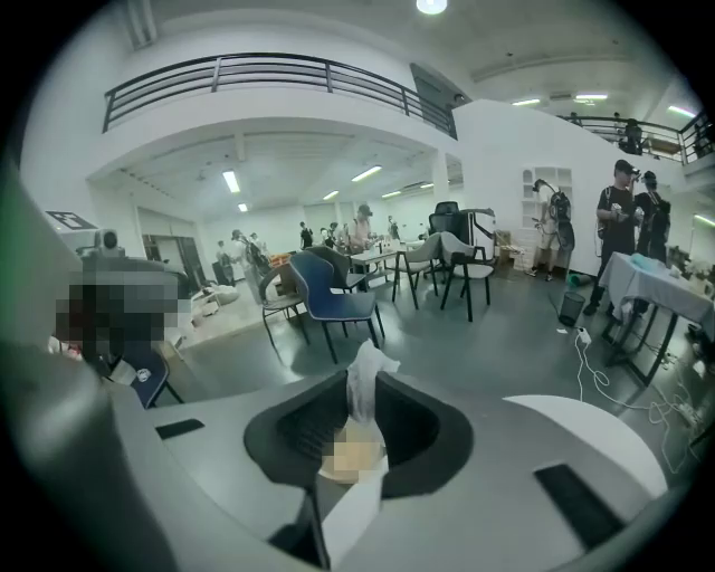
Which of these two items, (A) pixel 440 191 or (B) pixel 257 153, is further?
(A) pixel 440 191

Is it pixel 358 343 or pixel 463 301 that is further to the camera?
pixel 463 301

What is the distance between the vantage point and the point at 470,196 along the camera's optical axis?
3.325 meters

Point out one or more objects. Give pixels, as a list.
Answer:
- crumpled white tissue [365,378]

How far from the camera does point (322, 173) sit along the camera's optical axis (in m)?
3.981

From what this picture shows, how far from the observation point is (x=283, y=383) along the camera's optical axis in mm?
1116

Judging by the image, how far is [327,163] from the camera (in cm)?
348.0

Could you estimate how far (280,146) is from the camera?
7.617 feet

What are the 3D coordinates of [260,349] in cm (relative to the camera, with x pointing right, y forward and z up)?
(-104.5, 157.5, -63.4)

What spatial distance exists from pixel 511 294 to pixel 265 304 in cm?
295.5

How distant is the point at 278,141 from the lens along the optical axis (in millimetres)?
2139

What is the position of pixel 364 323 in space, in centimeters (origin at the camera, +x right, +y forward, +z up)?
(5.0, 177.8, -36.9)

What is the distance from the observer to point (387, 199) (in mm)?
5277

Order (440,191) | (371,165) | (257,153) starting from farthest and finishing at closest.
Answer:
1. (371,165)
2. (440,191)
3. (257,153)

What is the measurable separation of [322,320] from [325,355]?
47.5 centimetres

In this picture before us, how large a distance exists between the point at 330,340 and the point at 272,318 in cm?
140.4

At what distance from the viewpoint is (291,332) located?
1794 mm

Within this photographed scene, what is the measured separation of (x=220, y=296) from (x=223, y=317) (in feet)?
4.170
